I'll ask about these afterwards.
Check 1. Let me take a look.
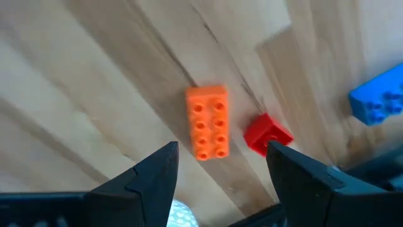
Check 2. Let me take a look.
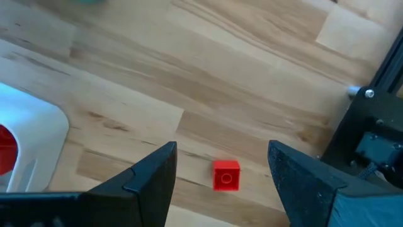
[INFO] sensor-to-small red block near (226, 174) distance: 0.25 m
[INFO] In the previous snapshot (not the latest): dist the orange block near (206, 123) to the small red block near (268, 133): 0.06 m
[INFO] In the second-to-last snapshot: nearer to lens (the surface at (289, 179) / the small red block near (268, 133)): the surface at (289, 179)
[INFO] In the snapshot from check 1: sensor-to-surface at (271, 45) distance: 0.16 m
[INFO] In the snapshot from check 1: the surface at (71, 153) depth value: 0.19 m
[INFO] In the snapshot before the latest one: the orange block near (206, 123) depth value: 0.17 m
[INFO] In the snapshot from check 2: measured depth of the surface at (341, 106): 0.26 m
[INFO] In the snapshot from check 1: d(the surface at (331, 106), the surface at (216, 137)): 0.12 m
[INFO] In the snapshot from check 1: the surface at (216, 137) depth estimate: 0.17 m
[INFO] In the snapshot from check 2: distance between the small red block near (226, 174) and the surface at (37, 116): 0.21 m
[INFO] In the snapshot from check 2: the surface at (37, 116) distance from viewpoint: 0.20 m
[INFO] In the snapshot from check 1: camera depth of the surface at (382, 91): 0.18 m
